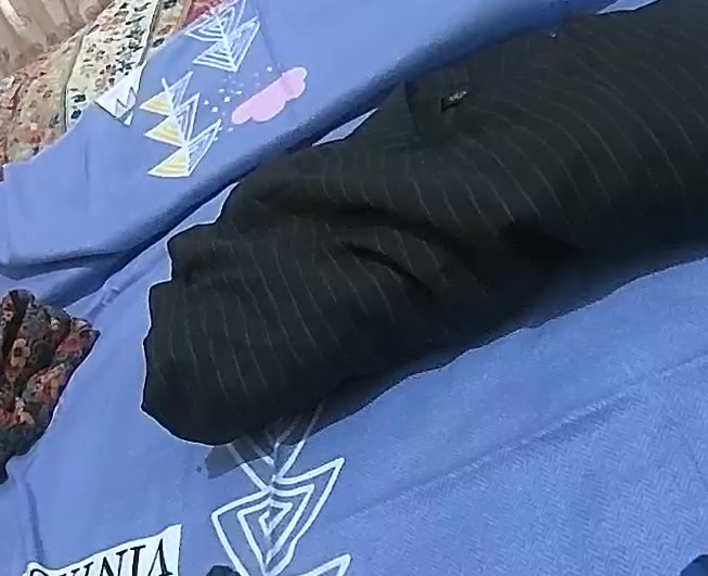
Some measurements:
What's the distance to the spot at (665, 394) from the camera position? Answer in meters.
0.232m.
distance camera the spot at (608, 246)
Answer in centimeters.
27.5cm.
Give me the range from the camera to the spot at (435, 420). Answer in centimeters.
29.8cm.
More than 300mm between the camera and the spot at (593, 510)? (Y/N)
N.
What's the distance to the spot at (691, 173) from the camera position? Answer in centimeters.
25.3cm.
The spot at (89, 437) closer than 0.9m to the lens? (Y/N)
Y.
